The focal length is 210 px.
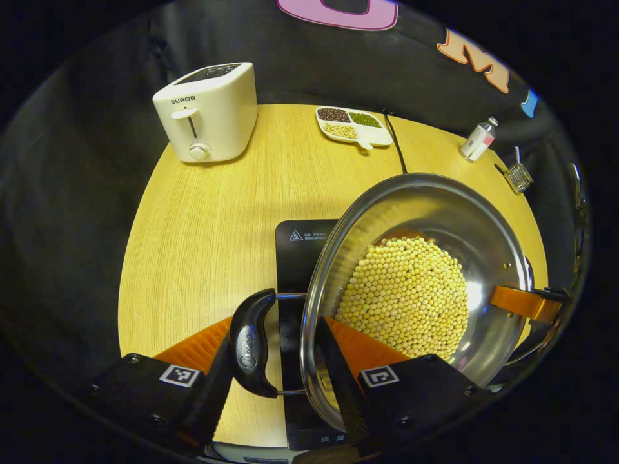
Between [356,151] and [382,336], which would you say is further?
[356,151]

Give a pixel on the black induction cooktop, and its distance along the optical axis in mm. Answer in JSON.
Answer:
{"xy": [300, 251], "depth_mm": 198}

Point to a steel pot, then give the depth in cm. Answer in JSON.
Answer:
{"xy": [416, 183], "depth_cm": 15.6}

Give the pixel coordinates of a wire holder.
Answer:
(516, 177)

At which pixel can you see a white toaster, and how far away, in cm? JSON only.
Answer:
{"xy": [207, 113], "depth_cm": 19.8}

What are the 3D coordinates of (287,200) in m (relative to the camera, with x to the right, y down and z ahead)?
(-0.031, -0.050, 0.285)

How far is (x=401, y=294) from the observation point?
0.181 metres

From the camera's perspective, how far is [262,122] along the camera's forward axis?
1.224 ft

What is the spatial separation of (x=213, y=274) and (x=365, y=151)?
360mm

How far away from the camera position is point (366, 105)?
446 millimetres

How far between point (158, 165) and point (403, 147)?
1.666 ft

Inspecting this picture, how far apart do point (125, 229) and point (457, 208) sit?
1.495ft

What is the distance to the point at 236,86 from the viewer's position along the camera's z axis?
19.4 cm

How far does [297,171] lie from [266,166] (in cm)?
5.1

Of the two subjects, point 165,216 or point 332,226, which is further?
point 165,216

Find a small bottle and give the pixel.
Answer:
[478,138]

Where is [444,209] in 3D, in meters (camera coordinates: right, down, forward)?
(0.144, -0.027, 0.183)

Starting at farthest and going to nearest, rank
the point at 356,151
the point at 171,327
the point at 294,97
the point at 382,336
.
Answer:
the point at 294,97
the point at 356,151
the point at 171,327
the point at 382,336

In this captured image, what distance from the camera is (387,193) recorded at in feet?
0.488

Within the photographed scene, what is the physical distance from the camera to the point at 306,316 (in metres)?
0.115

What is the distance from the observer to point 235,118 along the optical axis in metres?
0.232

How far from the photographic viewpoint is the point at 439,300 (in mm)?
179
